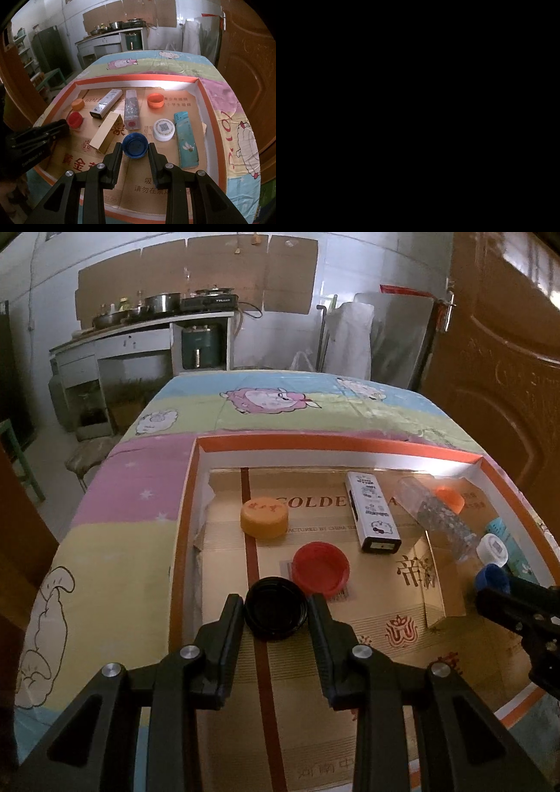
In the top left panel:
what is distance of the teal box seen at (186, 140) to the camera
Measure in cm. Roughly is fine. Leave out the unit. 12
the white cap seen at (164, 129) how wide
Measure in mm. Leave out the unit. 29
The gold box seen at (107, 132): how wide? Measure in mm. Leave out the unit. 25
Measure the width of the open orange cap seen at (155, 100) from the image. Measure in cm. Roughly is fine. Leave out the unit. 3
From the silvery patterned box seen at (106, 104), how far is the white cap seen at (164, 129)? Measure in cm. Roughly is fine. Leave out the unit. 11
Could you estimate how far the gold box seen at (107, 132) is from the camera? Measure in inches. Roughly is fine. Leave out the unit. 5
